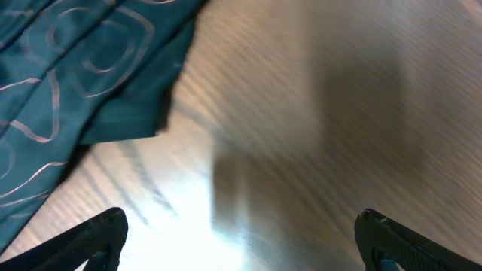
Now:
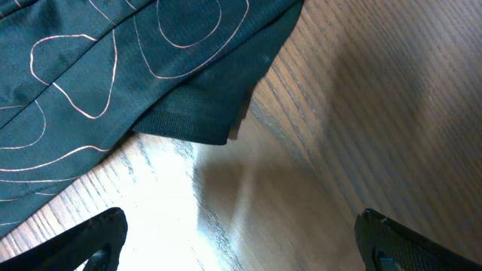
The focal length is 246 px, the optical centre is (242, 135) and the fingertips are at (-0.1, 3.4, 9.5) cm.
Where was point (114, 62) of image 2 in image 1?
[55, 93]
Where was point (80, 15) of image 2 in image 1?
[23, 66]
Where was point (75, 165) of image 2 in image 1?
[42, 181]
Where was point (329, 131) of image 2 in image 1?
[240, 108]
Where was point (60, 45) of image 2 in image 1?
[11, 92]
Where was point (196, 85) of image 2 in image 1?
[122, 97]
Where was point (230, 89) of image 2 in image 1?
[149, 94]
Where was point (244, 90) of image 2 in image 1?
[161, 92]
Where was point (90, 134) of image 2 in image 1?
[50, 153]
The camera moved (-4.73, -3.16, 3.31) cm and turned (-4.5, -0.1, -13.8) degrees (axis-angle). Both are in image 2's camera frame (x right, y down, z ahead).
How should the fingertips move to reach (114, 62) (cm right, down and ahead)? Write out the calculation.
Match in image 1: (55, 93)
Lens distortion: small
With the camera's turn undone = (55, 93) rotated by (4.5, 0.1, 13.8) degrees = (69, 28)
Disparity in x = 69 - 114 = -45 px
Pixels from centre = 69 - 242 = -173 px
Depth = (focal length * move right - pixels from centre * move ahead) / disparity = (246 * (-4.73) - (-173) * 3.31) / (-45) = (-1163.58 - (-572.63)) / (-45) = -590.95 / (-45) = 13.1 cm
Right of the camera = (x - centre x) * depth / focal length = (114 - 242) * 13.1 / 246 = -6.8 cm
Down from the camera = (y - centre y) * depth / focal length = (62 - 135) * 13.1 / 246 = -3.9 cm
Offset = (right, down, depth) - fingertips = (-6.8, -3.9, 13.1) - (-0.1, 3.4, 9.5) = (-6.7, -7.3, 3.6) cm
Would the fingertips close on that exact spot? no
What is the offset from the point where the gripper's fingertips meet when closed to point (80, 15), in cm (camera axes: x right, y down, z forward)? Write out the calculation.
Match in image 1: (23, 66)
Lens distortion: small
With the camera's turn undone = (23, 66) rotated by (4.5, 0.1, 13.8) degrees = (42, -8)
Disparity in x = 42 - 80 = -38 px
Pixels from centre = 42 - 242 = -200 px
Depth = (focal length * move right - pixels from centre * move ahead) / disparity = (246 * (-4.73) - (-200) * 3.31) / (-38) = (-1163.58 - (-662)) / (-38) = -501.58 / (-38) = 13.2 cm
Right of the camera: about -8.9 cm
Down from the camera: about -6.5 cm
Offset = (right, down, depth) - fingertips = (-8.9, -6.5, 13.2) - (-0.1, 3.4, 9.5) = (-8.8, -9.9, 3.7) cm
Would the fingertips close on that exact spot? no
